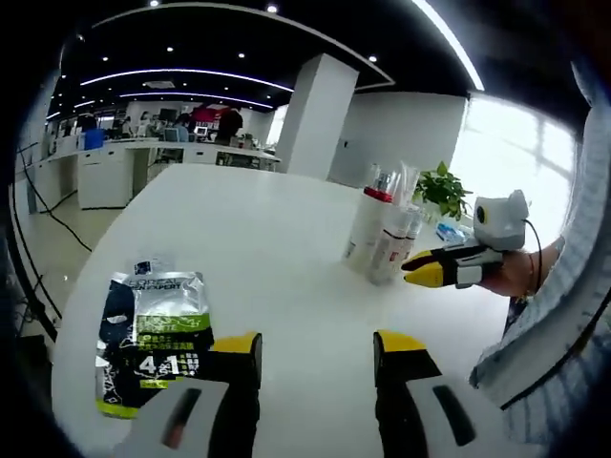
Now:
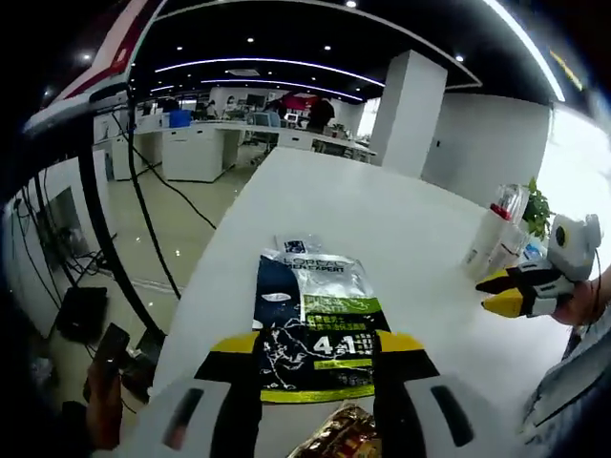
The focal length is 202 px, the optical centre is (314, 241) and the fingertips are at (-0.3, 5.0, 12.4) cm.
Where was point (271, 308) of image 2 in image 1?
[112, 330]
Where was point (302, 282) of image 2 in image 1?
[137, 303]
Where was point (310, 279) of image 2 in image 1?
[145, 299]
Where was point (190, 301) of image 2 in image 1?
[64, 325]
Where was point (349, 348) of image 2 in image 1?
[172, 368]
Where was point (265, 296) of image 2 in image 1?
[110, 318]
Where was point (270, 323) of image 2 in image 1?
[109, 344]
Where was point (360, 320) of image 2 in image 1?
[189, 338]
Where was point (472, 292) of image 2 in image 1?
[359, 285]
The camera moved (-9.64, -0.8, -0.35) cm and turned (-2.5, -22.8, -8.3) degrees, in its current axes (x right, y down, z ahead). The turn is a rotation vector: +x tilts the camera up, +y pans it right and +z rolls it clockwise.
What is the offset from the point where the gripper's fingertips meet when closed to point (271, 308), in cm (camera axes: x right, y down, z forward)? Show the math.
Same point in image 1: (112, 330)
Lens distortion: too large to triangulate
Estimated depth ≈ 15.8 cm
Right of the camera ≈ -3.5 cm
Down from the camera ≈ 5.6 cm
Offset = (right, down, depth) − fingertips = (-3.5, 5.6, 15.8) − (-0.3, 5.0, 12.4) = (-3.2, 0.6, 3.4) cm
Between the fingers? no
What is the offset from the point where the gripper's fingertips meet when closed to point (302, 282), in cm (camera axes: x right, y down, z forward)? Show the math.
Same point in image 1: (137, 303)
Lens distortion: too large to triangulate
Estimated depth ≈ 18.9 cm
Right of the camera = (x − centre x) × depth / focal length = (302 − 314) × 18.9 / 202 = -1.1 cm
Down from the camera = (y − centre y) × depth / focal length = (282 − 241) × 18.9 / 202 = 3.8 cm
Offset = (right, down, depth) − fingertips = (-1.1, 3.8, 18.9) − (-0.3, 5.0, 12.4) = (-0.8, -1.2, 6.5) cm
Between the fingers? no
